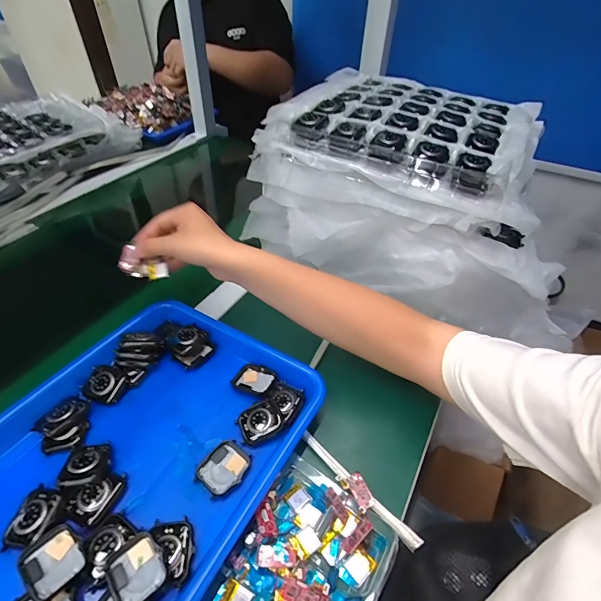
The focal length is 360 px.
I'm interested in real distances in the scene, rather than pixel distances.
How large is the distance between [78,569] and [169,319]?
9.94 inches

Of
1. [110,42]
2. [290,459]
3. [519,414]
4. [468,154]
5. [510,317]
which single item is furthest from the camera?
[110,42]

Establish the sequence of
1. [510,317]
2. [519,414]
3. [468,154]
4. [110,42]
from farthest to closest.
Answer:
[110,42]
[510,317]
[468,154]
[519,414]

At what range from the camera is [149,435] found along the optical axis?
0.349m

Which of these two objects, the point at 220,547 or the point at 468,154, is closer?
the point at 220,547

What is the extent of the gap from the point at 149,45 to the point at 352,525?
1.784m

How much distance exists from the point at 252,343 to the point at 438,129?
32.7 centimetres

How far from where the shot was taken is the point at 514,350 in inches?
11.72

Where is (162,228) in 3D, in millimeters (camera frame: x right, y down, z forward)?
(-158, -82, 415)

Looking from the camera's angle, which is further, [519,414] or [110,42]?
[110,42]

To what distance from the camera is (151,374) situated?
1.284 feet

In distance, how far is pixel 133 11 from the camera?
1.366 metres

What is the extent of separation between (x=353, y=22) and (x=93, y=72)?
1168 mm

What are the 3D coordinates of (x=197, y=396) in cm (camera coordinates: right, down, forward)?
(-10.6, 9.9, 37.6)

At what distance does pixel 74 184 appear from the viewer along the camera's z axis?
0.727 m

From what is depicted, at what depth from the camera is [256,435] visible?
34.6 cm

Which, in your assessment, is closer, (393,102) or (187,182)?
(393,102)

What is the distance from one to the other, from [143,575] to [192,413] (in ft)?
0.437

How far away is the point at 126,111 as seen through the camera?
856mm

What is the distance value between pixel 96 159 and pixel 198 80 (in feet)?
0.945

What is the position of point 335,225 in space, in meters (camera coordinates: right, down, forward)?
(0.045, -0.094, 0.457)

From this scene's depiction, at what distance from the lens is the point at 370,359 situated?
15.47 inches

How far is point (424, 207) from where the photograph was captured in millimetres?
395
